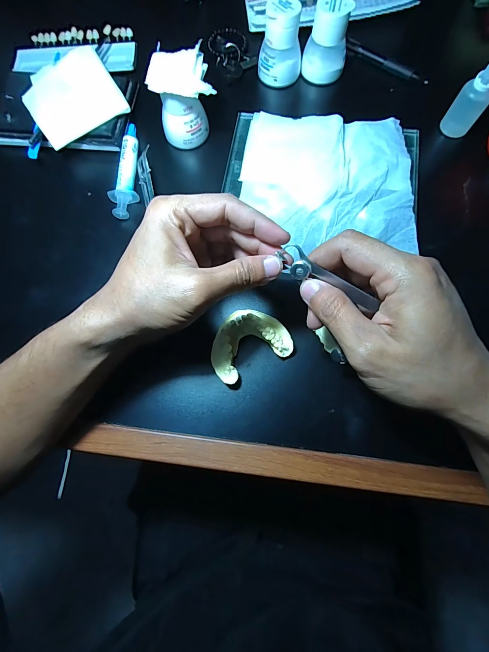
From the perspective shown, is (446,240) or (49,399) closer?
(49,399)

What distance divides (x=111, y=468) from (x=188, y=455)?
0.98 metres

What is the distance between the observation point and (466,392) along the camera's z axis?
156 mm

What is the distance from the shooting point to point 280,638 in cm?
27.1

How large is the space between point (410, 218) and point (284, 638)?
41.0cm

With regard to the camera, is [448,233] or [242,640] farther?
[448,233]

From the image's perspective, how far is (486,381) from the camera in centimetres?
15.6

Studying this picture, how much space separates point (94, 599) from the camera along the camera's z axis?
87.0cm

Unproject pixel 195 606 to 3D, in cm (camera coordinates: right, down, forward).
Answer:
(-4.9, 27.9, 29.1)

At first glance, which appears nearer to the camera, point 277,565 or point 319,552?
point 277,565

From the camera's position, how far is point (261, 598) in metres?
0.32

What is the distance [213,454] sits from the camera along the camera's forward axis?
247 millimetres

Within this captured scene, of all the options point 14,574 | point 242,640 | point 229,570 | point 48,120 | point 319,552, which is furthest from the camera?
point 14,574

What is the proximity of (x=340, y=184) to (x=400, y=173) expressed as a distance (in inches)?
2.66

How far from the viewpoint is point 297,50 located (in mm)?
329

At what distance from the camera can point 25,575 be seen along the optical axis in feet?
2.83

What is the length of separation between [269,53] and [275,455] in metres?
0.42

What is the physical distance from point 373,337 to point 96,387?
0.21 metres

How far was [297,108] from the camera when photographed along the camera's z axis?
15.06 inches

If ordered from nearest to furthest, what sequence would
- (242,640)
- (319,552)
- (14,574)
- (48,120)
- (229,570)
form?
(242,640)
(48,120)
(229,570)
(319,552)
(14,574)

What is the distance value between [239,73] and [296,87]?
7.2 cm

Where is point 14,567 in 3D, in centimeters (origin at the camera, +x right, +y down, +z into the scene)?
(-67.8, 71.4, 86.3)

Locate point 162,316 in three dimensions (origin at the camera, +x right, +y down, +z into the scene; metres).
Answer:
(-0.052, -0.006, 0.186)
